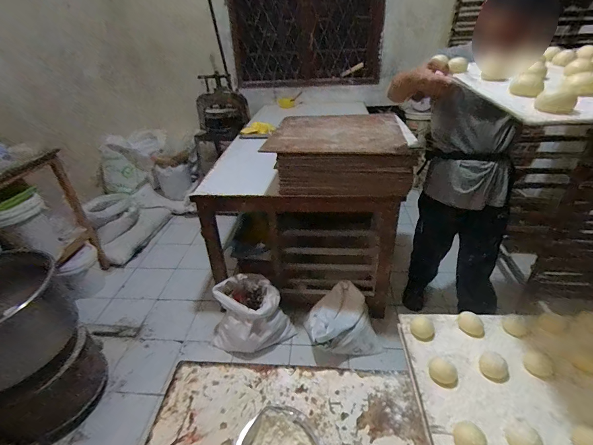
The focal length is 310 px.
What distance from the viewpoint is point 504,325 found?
0.735 meters

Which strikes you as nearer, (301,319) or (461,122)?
(461,122)

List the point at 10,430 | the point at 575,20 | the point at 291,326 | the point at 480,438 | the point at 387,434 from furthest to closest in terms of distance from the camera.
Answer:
the point at 291,326 → the point at 10,430 → the point at 575,20 → the point at 387,434 → the point at 480,438

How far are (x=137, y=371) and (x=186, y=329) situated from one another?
300 mm

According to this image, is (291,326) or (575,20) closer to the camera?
(575,20)

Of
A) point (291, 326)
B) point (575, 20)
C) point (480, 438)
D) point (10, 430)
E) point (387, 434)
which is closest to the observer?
point (480, 438)

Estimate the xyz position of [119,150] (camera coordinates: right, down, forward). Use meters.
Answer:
(-1.289, -0.525, 2.284)

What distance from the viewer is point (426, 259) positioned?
5.561 feet

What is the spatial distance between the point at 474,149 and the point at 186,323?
1669mm

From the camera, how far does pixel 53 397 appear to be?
125.7cm

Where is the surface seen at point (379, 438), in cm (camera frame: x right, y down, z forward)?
(15.7, 41.0, 59.3)

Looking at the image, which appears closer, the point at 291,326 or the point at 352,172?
the point at 352,172

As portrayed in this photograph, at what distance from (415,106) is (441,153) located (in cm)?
152.1

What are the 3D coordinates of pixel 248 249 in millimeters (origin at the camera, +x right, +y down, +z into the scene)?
(-264, 150, 1724)

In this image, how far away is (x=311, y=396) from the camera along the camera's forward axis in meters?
0.664

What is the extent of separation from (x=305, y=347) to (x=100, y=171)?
187.4cm

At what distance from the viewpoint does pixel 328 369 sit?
71.2 centimetres

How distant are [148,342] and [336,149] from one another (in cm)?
138.2

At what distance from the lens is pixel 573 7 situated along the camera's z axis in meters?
1.055

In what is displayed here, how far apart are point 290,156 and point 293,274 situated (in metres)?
0.691

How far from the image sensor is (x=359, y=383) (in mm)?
681

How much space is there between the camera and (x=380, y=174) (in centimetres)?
134.4

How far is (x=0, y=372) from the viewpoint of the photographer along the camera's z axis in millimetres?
1101
